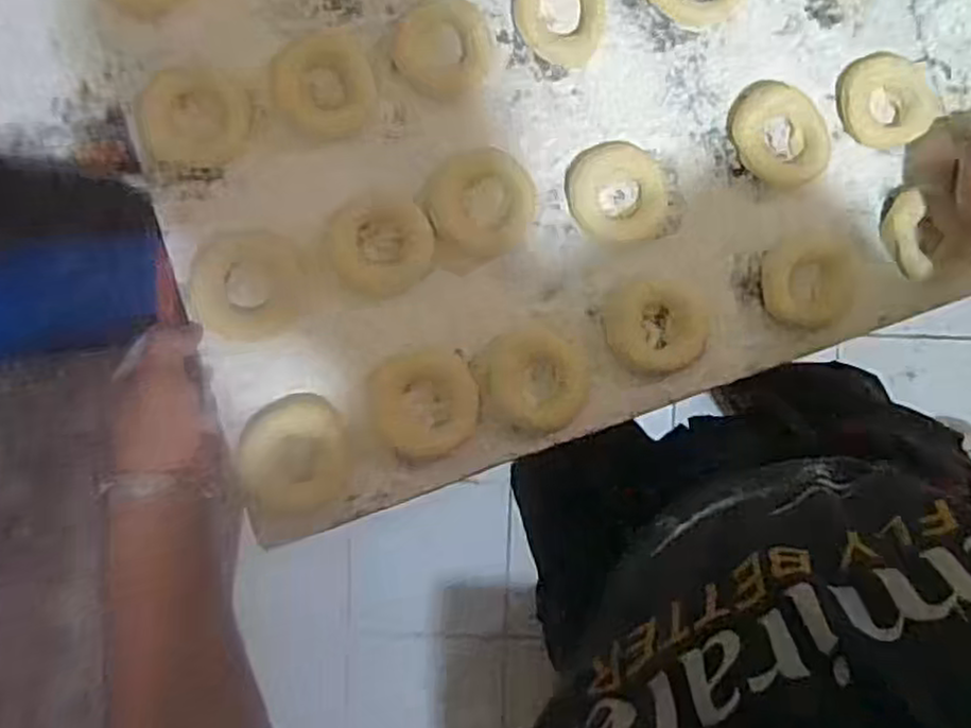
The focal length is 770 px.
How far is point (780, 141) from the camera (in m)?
0.554
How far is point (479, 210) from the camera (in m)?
0.532
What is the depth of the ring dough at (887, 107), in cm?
57.7
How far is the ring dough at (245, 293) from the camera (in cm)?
51.1
